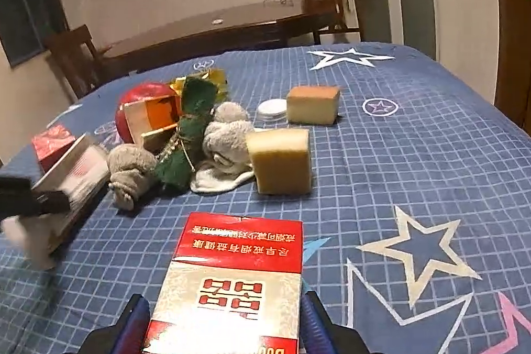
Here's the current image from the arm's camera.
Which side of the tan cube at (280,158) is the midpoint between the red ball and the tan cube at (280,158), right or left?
left
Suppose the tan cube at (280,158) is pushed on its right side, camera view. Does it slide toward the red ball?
yes
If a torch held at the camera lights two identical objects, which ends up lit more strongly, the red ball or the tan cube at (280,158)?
the tan cube
